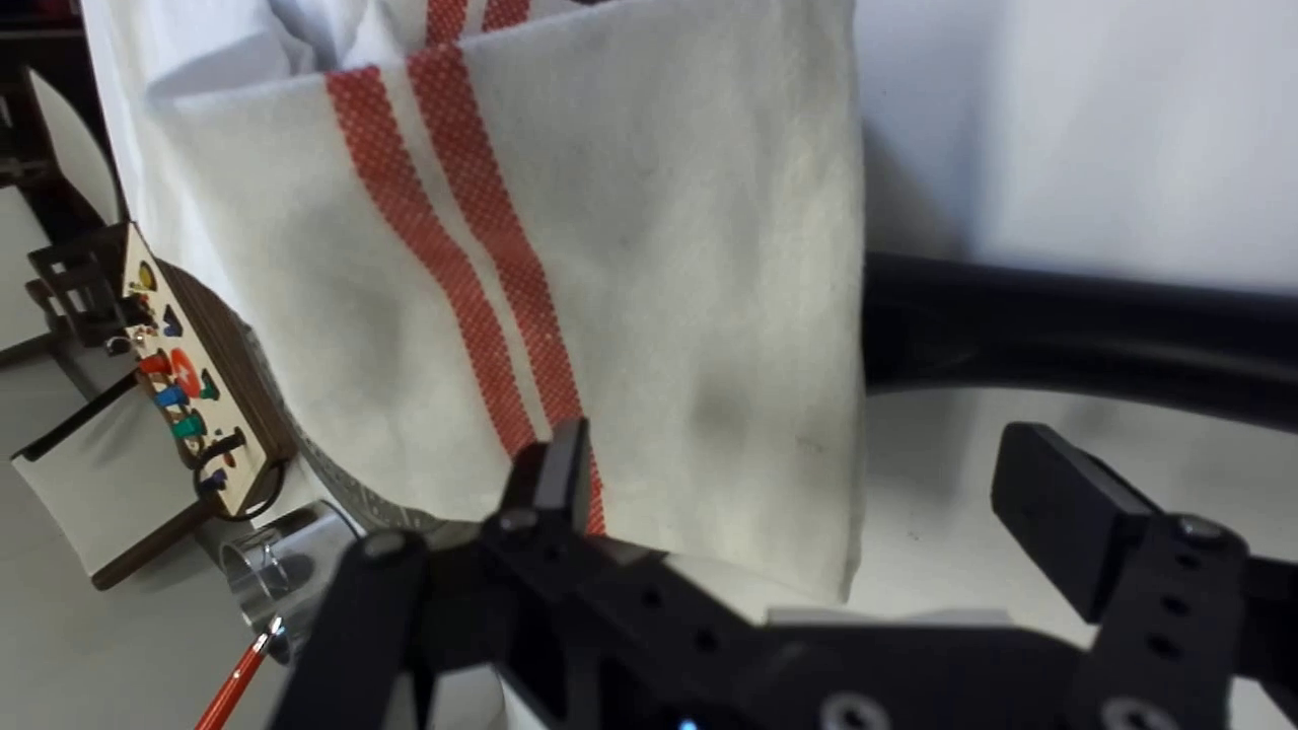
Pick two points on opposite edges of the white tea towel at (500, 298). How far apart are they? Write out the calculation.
Real span ≈ 14.7 cm
Opposite edges: (225, 298), (860, 298)
Span in pixels = 860 - 225 = 635 px
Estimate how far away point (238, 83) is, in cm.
15.6
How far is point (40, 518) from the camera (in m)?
1.516
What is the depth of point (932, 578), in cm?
22.4
